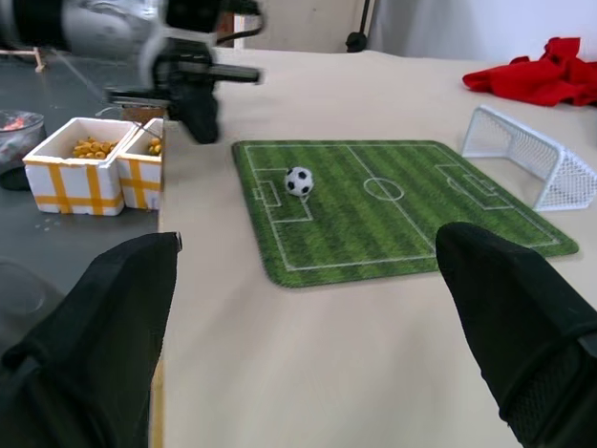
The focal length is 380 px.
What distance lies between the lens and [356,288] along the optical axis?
22.1 cm

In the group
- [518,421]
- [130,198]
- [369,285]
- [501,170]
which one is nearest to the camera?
[518,421]

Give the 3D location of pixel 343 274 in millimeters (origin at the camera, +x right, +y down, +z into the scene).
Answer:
(27, 31, 228)

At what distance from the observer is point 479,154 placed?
15.84 inches

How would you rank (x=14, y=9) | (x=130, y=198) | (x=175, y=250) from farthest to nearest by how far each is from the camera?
(x=130, y=198), (x=14, y=9), (x=175, y=250)

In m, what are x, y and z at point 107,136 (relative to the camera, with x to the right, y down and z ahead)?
(-0.813, -0.374, 1.578)

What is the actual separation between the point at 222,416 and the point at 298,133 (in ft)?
1.017

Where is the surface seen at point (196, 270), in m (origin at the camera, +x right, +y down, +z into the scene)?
(-0.060, 0.027, 0.220)

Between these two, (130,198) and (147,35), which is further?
(130,198)

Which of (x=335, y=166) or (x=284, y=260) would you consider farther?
(x=335, y=166)

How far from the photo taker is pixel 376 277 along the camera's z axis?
0.230 m

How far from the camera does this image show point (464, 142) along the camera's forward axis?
1.294 ft

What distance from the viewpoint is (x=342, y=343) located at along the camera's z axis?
0.188 metres

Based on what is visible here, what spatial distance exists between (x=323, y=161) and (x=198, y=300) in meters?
0.196

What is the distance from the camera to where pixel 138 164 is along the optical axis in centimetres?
138.0

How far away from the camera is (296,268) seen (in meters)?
0.228

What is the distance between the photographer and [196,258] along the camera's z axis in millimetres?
229

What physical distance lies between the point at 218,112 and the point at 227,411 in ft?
0.685

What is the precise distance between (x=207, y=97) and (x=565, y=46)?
2.550 ft

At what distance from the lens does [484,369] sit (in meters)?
0.080

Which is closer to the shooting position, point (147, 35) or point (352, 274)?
point (352, 274)

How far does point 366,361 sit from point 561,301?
0.129 m

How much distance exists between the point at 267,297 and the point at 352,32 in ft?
3.863
